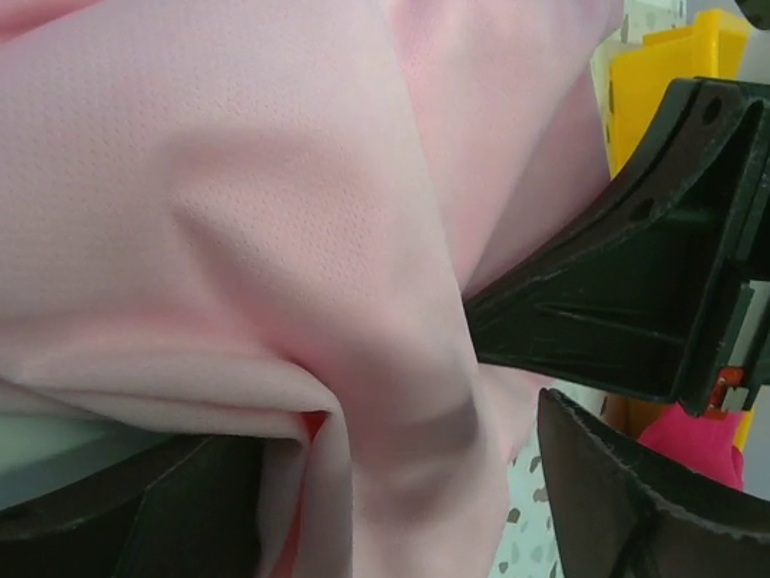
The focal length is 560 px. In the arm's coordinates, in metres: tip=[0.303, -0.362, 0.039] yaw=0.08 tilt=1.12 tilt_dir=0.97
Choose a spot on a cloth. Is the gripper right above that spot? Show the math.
Cloth: at (251, 171)
Where the gripper would land: (407, 401)
Offset right in the image ≈ -0.049 m
Offset up in the image ≈ 0.052 m
Image right, in the arm's axes = (cos(yaw), sin(yaw)) = (cos(0.08), sin(0.08)) = (0.997, 0.080)
Image up, in the arm's axes = (-sin(yaw), cos(yaw)) = (-0.080, 0.997)
Move = offset right × image right + offset up × image up = -0.049 × (0.997, 0.080) + 0.052 × (-0.080, 0.997) = (-0.053, 0.048) m
Target = tip + move = (0.303, -0.362) + (-0.053, 0.048) = (0.250, -0.314) m
Length of the move = √((-0.053)² + 0.048²) = 0.072 m
Lined up (within 0.02 m)? 0.072 ≥ 0.02, so no
